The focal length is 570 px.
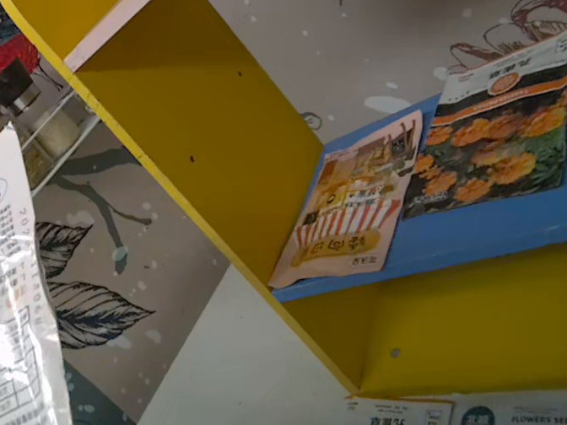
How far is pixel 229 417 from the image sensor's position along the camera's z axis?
2.236 ft

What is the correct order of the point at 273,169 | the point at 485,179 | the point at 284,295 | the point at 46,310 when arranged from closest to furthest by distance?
the point at 46,310, the point at 485,179, the point at 284,295, the point at 273,169

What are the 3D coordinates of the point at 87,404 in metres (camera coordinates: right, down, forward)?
(-0.284, 0.260, 0.797)

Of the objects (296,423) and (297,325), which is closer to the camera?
(297,325)

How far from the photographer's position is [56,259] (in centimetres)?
78.8

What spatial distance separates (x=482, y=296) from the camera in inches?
22.92

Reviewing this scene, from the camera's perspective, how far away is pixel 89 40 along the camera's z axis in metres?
0.39

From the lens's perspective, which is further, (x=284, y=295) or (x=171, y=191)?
(x=284, y=295)

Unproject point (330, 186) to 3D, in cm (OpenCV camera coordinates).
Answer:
(3.8, -2.5, 57.8)

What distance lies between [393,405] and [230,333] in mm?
283

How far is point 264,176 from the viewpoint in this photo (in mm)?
565

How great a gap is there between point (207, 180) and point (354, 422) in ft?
0.82

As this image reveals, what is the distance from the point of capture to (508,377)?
514 millimetres

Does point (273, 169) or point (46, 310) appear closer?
point (46, 310)

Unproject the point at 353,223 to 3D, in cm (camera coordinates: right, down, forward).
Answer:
(5.2, 0.7, 51.3)

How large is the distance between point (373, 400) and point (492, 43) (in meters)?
0.42

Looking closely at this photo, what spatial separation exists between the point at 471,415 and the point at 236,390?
281 millimetres

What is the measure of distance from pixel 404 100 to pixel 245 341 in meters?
0.38

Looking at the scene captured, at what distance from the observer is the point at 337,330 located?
1.919ft

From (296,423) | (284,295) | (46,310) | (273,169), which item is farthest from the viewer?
(296,423)

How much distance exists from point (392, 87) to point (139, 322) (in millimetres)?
487

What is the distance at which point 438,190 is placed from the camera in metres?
0.48

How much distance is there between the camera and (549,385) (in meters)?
0.50
